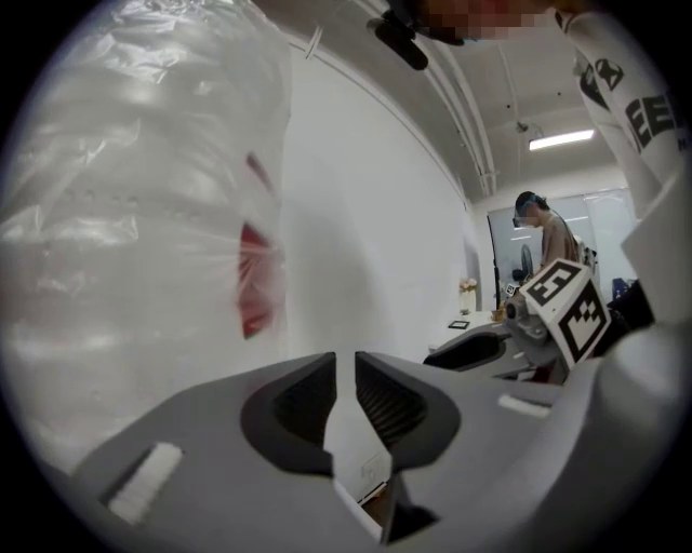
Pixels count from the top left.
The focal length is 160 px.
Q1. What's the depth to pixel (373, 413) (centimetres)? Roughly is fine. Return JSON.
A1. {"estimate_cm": 9}

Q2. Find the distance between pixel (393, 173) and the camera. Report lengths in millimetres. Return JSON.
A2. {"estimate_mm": 629}

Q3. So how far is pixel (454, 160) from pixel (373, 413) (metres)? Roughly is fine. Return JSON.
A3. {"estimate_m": 3.44}

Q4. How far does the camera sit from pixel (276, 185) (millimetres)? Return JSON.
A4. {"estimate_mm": 303}

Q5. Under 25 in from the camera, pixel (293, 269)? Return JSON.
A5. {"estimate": true}

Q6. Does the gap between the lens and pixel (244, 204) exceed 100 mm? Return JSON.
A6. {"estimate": true}

